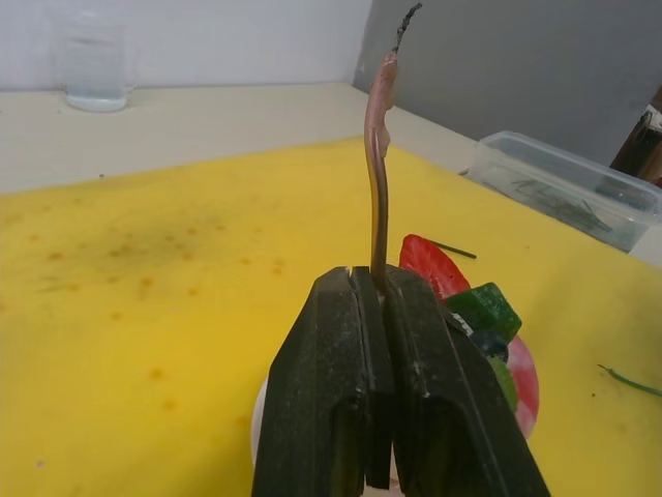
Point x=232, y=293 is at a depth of 238 millimetres.
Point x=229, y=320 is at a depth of 220 millimetres.
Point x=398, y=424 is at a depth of 62 millimetres.
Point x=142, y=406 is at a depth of 169 millimetres.
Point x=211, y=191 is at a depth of 332 millimetres.
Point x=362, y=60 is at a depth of 922 millimetres.
